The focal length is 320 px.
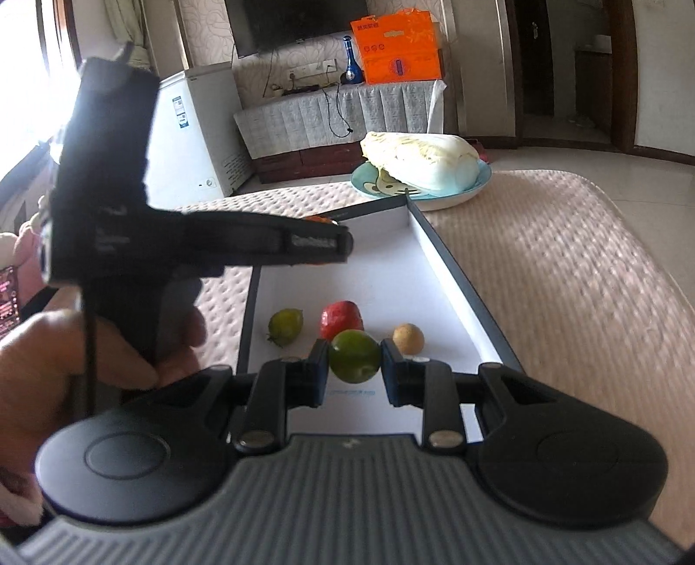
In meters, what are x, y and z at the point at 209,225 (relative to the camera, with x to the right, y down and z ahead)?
(-0.049, -0.014, 0.101)

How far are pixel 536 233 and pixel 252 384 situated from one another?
1.143 ft

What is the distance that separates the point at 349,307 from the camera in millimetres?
243

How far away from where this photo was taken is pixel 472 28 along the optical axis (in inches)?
56.99

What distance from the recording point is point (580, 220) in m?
0.329

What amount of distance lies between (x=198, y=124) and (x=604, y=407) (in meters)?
1.953

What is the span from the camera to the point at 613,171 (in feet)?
4.928

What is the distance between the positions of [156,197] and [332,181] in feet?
4.084

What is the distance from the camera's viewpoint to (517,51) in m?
1.474

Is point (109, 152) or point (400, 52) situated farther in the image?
point (400, 52)

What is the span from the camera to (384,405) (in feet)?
0.670

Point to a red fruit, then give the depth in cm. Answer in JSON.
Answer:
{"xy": [341, 319], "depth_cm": 23.6}

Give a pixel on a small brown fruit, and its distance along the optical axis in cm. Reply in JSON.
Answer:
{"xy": [408, 338], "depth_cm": 22.2}

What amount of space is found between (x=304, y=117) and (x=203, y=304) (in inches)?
62.68

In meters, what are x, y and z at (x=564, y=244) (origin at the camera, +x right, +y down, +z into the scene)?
(0.233, -0.024, 0.300)

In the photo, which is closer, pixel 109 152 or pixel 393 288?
pixel 109 152

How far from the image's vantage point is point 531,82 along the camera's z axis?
7.868 feet

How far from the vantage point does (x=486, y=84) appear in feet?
5.416

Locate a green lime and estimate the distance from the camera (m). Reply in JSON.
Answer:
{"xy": [354, 356], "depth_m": 0.128}
